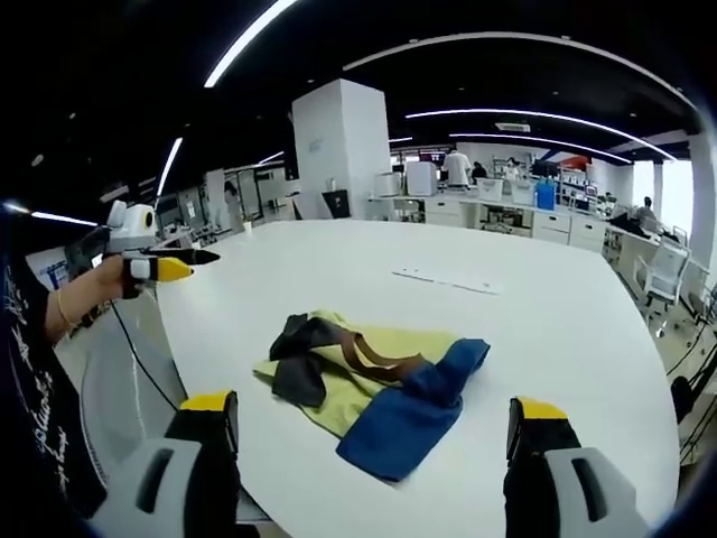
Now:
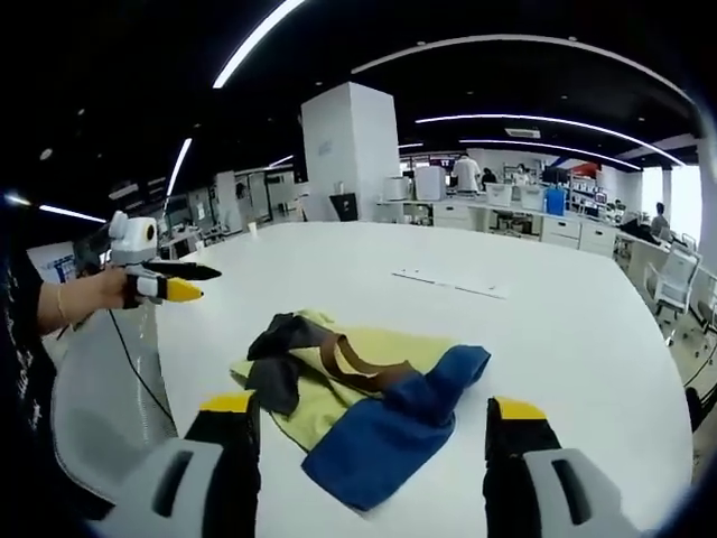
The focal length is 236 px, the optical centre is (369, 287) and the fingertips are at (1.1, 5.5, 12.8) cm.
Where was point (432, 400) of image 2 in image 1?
[443, 385]
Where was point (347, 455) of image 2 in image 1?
[376, 438]
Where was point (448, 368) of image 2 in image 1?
[455, 358]
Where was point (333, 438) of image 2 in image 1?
[362, 424]
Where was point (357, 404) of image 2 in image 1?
[380, 393]
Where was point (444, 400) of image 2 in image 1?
[452, 385]
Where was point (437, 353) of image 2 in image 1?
[444, 346]
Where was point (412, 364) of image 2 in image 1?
[424, 356]
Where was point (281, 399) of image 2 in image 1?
[309, 393]
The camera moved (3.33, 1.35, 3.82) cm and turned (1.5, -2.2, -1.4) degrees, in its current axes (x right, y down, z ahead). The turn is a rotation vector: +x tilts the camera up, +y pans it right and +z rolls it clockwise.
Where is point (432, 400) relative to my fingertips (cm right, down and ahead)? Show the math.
Match in image 1: (443, 385)
Lens distortion: too large to triangulate
Estimated depth ≈ 21.8 cm
Right of the camera ≈ 6.5 cm
Down from the camera ≈ 11.6 cm
Offset = (right, down, depth) - fingertips = (6.5, 11.6, 21.8) - (1.1, 5.5, 12.8) = (5.4, 6.1, 9.0) cm
Between the fingers? no
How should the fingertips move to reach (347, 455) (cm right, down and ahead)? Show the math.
Match in image 1: (376, 438)
Lens distortion: too large to triangulate
Estimated depth ≈ 18.3 cm
Right of the camera ≈ -2.1 cm
Down from the camera ≈ 16.0 cm
Offset = (right, down, depth) - fingertips = (-2.1, 16.0, 18.3) - (1.1, 5.5, 12.8) = (-3.2, 10.5, 5.5) cm
Between the fingers? no
